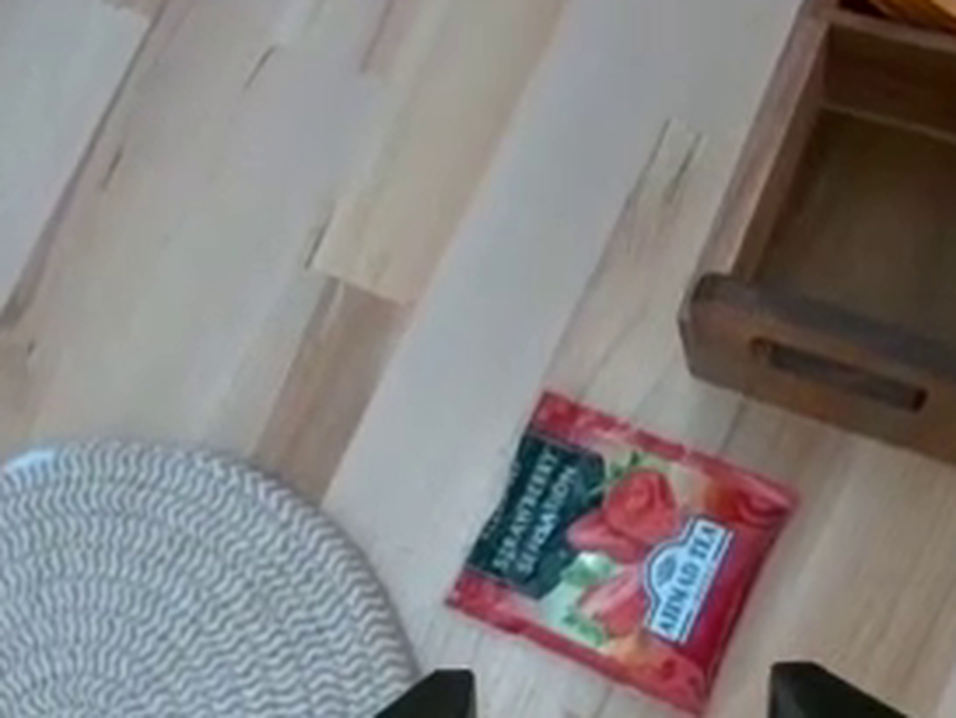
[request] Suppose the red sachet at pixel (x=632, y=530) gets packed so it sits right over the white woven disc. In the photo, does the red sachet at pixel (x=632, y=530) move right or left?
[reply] left
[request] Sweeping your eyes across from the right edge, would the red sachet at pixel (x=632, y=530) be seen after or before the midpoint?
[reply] before
